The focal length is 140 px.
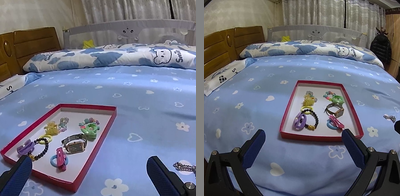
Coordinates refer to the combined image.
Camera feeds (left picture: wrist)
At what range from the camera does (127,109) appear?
44.2 cm

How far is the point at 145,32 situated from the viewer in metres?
1.48

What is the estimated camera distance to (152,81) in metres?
0.67

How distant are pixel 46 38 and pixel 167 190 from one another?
2008 millimetres

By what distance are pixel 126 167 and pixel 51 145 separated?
0.621ft

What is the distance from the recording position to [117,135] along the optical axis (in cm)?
33.0

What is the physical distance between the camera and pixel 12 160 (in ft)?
0.74

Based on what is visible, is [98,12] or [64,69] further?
[98,12]

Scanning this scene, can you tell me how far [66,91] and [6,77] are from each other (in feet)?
3.08

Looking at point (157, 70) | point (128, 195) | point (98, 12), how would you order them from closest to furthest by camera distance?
point (128, 195) < point (157, 70) < point (98, 12)

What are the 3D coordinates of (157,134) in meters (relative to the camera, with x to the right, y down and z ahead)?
(0.148, 0.085, 0.312)

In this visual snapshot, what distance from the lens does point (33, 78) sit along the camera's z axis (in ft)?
3.52

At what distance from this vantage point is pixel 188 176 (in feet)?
0.58

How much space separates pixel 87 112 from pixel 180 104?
337 millimetres

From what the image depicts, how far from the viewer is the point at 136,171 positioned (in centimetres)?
21.3

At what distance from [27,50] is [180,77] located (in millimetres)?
1564

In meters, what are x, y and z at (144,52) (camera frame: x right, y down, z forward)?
(0.379, -0.375, 1.037)

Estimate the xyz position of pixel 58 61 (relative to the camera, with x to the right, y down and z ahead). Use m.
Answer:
(-0.377, -0.358, 1.276)

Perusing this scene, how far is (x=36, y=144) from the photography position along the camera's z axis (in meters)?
0.32

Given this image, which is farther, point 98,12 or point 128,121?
point 98,12

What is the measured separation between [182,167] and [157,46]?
3.819 feet

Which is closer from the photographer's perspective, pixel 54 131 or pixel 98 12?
pixel 54 131

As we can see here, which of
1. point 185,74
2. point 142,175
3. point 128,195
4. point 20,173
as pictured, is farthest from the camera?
point 185,74
